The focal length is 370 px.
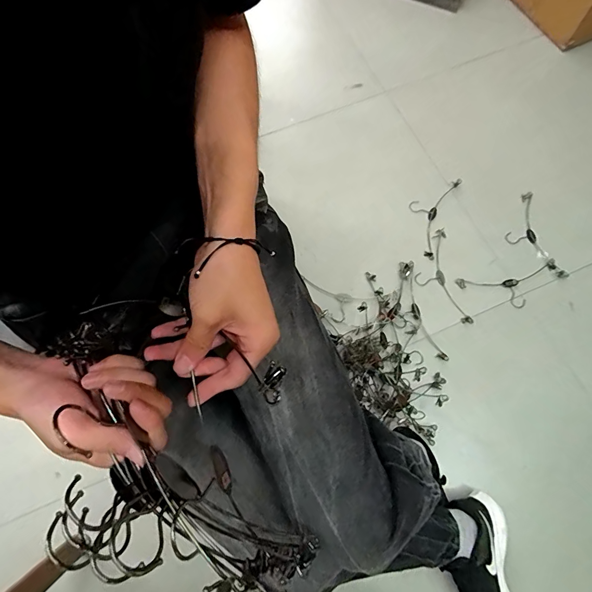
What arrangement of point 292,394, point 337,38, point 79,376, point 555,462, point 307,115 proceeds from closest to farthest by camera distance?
1. point 79,376
2. point 292,394
3. point 555,462
4. point 307,115
5. point 337,38

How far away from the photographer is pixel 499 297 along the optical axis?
0.98m

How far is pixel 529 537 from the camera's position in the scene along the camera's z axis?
82.1 cm

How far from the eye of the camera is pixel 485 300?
38.28 inches

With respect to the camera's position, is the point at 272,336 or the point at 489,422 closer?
the point at 272,336

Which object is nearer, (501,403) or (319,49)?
(501,403)

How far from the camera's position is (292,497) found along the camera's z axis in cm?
36.5

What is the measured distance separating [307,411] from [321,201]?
75.6 cm

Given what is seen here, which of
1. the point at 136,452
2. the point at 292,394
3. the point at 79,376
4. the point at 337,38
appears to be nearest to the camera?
the point at 136,452

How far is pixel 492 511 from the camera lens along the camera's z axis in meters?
0.76

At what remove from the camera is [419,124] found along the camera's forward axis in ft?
3.75

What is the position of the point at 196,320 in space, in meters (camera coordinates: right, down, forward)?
(-0.080, 0.020, 0.296)

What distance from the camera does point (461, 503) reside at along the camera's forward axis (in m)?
0.77

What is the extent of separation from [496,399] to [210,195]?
85.5cm

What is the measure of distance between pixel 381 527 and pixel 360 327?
60.5cm

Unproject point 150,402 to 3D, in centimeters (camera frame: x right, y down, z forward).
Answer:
(-11.7, 8.6, 29.4)

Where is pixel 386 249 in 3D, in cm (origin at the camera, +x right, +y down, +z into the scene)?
(25.0, -12.7, 101.3)

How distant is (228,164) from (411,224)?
2.687ft

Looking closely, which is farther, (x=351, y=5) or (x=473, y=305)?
(x=351, y=5)

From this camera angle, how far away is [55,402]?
28.3cm

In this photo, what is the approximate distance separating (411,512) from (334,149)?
960mm

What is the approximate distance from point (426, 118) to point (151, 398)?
1179mm

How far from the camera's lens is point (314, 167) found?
3.426ft
